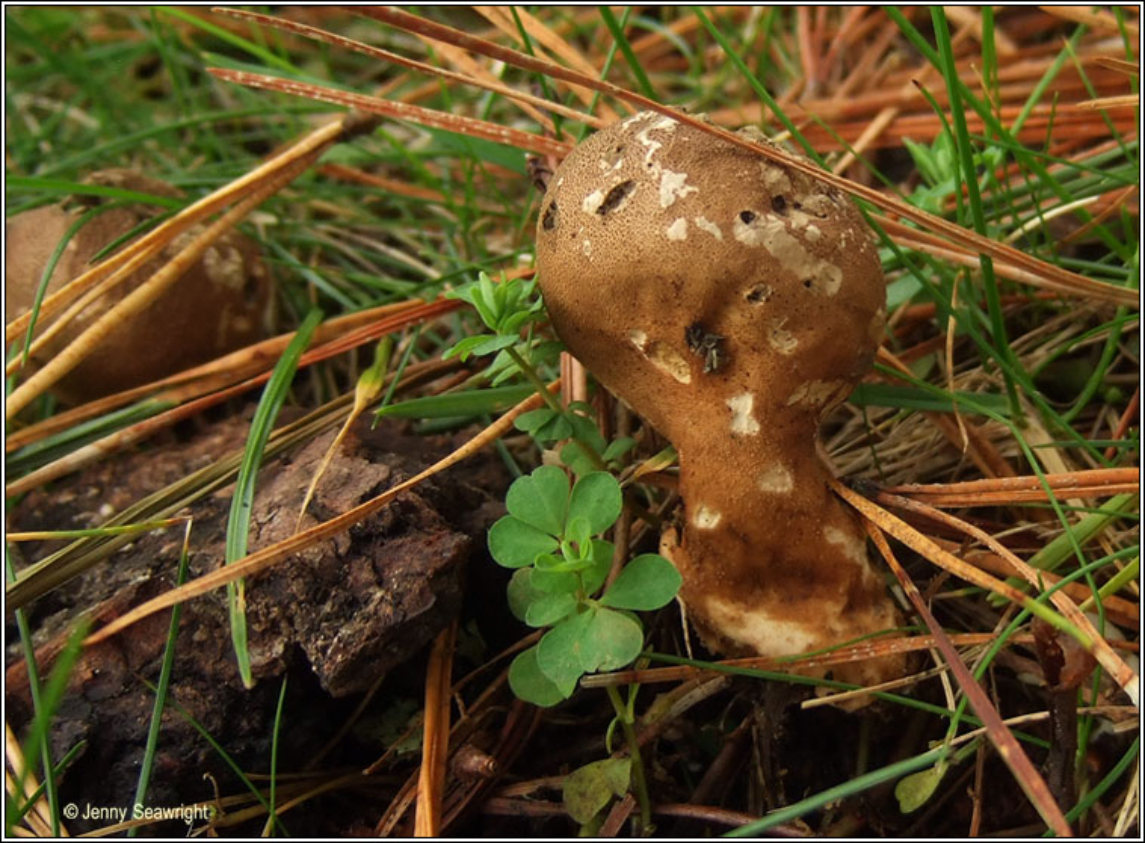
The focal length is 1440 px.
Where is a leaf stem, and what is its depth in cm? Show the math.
Pixel: (635, 760)
Opposite edges: (615, 686), (650, 831)
Apparent size = √((650 - 615)² + (831 - 686)²) = 149 px
Real size ≈ 1.7 cm
Distance from the camera = focal length × real size / apparent size = 1440 × 1.7 / 149 = 16.4 cm
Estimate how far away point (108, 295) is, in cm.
21.8
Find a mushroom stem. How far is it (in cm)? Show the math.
Pixel: (771, 552)
Opposite edges: (698, 443), (861, 682)
Apparent size = √((861 - 698)² + (682 - 443)²) = 289 px
Real size ≈ 3.5 cm
Distance from the camera = focal length × real size / apparent size = 1440 × 3.5 / 289 = 17.4 cm
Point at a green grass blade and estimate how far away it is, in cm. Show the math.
Pixel: (248, 482)
Opposite edges: (245, 685), (311, 310)
Apparent size = √((311 - 245)² + (685 - 310)²) = 381 px
Real size ≈ 5.0 cm
Distance from the camera = focal length × real size / apparent size = 1440 × 5.0 / 381 = 18.9 cm
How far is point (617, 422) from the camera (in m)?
0.201
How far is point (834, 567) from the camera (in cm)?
17.5
